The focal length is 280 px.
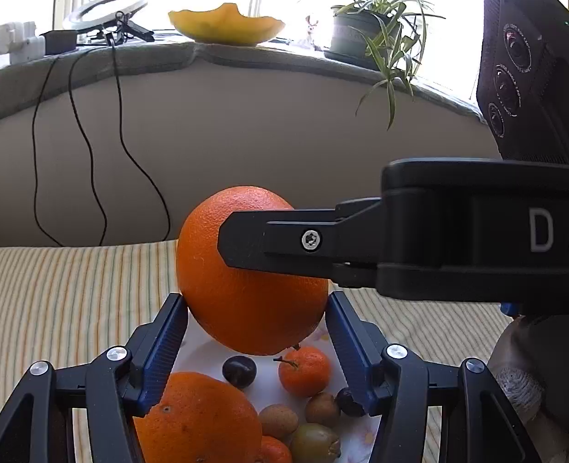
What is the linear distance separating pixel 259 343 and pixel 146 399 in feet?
0.154

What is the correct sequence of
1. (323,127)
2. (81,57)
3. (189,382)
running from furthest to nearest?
(323,127) > (81,57) > (189,382)

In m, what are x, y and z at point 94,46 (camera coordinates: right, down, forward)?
(-0.272, -0.274, 0.276)

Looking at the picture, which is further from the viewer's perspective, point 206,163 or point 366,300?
point 206,163

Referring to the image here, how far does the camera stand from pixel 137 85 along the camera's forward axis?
0.293 meters

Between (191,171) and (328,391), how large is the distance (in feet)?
1.166

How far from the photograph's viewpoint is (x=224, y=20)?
0.922 ft

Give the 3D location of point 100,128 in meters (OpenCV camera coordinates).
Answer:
(-0.242, -0.138, 0.298)

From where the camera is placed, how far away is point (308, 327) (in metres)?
0.102

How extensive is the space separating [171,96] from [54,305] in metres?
0.291

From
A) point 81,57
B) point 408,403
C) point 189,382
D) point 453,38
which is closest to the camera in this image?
point 408,403

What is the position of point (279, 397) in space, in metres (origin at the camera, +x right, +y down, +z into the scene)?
(-0.001, 0.120, 0.180)

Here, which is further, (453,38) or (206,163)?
(453,38)

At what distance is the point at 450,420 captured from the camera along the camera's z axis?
5.6 cm

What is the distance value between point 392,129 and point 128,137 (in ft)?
1.487

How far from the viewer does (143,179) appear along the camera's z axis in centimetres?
38.2

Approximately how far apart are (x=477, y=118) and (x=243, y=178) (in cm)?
58.9

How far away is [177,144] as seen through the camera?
37.1 cm

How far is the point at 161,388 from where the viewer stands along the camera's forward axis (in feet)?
0.243

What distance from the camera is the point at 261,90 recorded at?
1.196ft

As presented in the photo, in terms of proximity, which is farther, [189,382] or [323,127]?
[323,127]

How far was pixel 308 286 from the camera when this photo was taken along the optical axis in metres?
0.100

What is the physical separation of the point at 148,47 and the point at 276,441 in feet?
1.385
